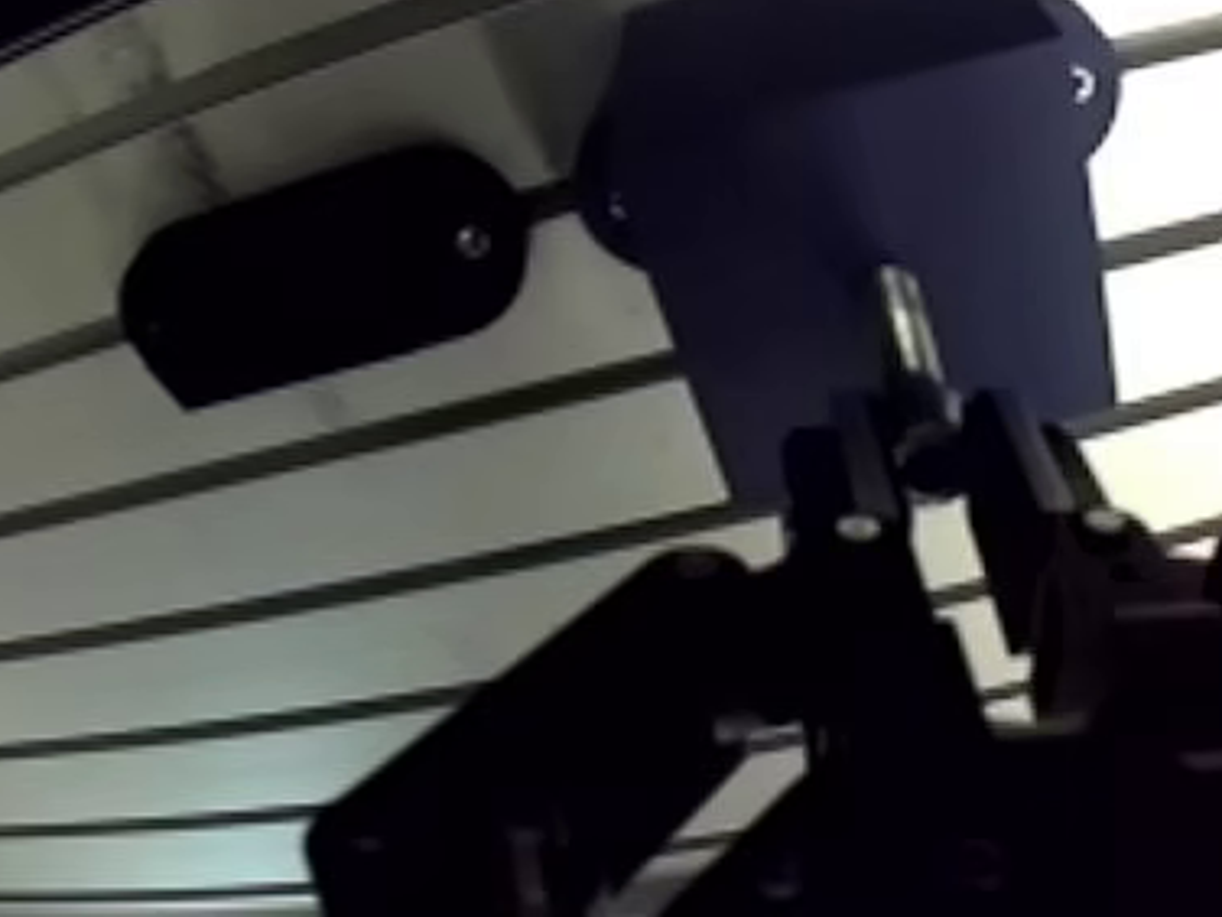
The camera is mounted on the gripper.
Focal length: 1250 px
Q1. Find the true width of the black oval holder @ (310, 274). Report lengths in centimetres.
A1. 4.4 cm

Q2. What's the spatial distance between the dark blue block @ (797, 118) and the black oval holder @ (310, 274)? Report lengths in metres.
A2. 0.133 m

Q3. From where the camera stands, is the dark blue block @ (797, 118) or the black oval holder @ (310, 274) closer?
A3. The dark blue block

